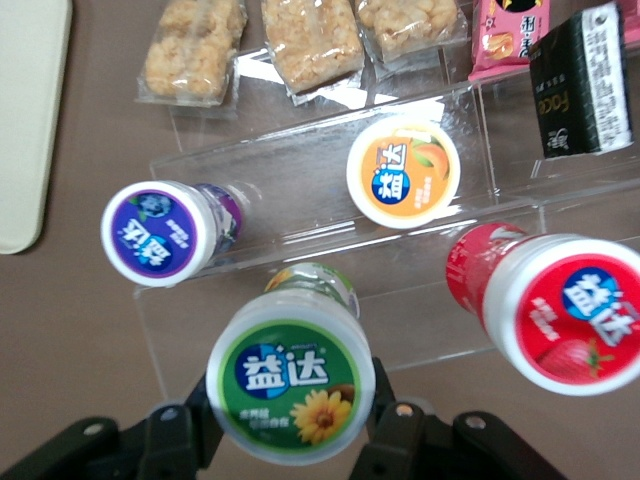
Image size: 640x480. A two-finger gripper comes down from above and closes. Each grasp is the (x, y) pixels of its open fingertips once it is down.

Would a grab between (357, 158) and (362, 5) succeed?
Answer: No

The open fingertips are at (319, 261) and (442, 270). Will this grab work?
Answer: No

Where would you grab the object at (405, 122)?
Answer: [[377, 105], [411, 240]]

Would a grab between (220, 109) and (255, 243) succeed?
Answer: No

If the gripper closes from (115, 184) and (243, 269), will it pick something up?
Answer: Yes

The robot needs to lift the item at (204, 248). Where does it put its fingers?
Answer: [[159, 164], [195, 293]]

